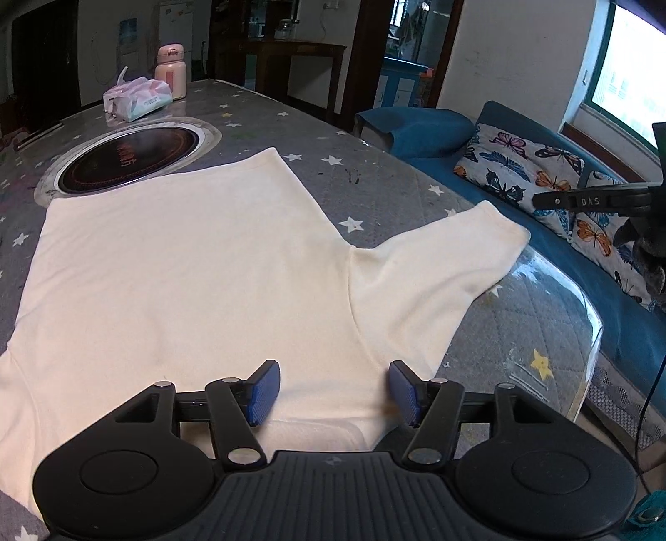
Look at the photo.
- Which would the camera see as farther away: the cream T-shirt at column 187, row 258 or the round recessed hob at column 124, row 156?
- The round recessed hob.
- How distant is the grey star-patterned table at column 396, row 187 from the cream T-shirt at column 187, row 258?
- 25.2 cm.
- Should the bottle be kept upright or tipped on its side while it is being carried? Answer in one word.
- Upright
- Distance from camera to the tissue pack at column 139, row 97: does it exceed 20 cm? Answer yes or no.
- Yes.
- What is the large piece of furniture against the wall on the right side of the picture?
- It is a blue sofa with butterfly-patterned cushions.
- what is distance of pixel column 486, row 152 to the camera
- 124.1 cm.
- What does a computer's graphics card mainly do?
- It processes and produces the images shown on the screen.
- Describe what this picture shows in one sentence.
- A black gripper with two blue-tipped fingers is in front of a cream garment laid out on a table with a star-patterned cover, in a room with a blue sofa.
